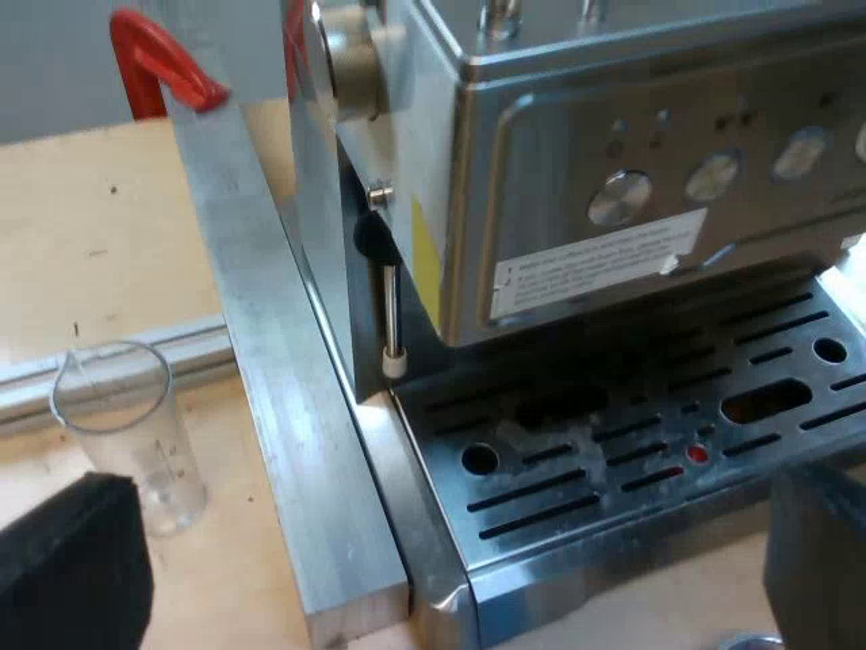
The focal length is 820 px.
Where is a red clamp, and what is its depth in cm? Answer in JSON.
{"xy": [152, 57], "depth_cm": 63.2}
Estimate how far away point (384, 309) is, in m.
0.398
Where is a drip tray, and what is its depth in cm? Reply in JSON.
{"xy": [555, 450], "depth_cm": 43.2}
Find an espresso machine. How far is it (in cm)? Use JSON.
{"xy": [573, 213], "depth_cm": 23.0}
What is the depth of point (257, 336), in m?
0.478
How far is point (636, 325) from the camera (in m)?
0.486
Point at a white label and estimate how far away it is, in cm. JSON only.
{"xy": [533, 280], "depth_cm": 24.7}
